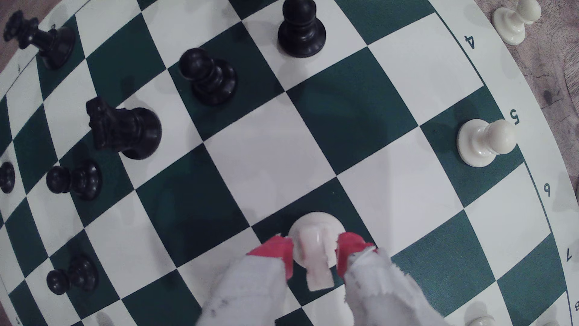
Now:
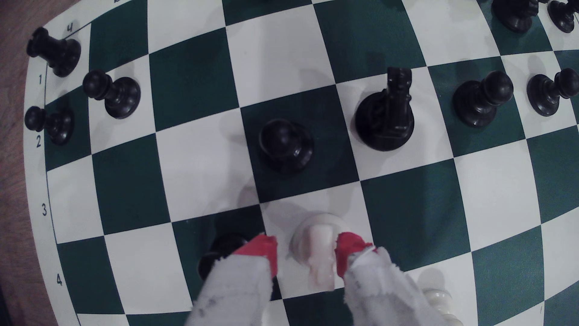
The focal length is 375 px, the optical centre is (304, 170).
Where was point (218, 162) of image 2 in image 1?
[57, 205]
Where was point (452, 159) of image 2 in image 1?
[203, 144]
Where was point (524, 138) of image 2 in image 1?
[283, 91]
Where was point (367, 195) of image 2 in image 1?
[143, 199]
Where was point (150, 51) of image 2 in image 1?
[13, 137]
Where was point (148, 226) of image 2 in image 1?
[40, 264]
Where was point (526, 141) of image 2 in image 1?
[286, 94]
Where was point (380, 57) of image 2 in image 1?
[130, 80]
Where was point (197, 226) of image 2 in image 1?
[60, 255]
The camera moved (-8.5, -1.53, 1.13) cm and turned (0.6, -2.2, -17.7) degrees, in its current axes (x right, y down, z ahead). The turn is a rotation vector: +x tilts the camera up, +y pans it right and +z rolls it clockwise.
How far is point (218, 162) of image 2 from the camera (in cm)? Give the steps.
Same point in image 1: (57, 205)
Lens distortion: too large to triangulate
Estimated depth ~ 13.8 cm
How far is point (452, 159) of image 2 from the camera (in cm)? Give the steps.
Same point in image 1: (203, 144)
Lens distortion: too large to triangulate
Estimated depth ~ 13.1 cm
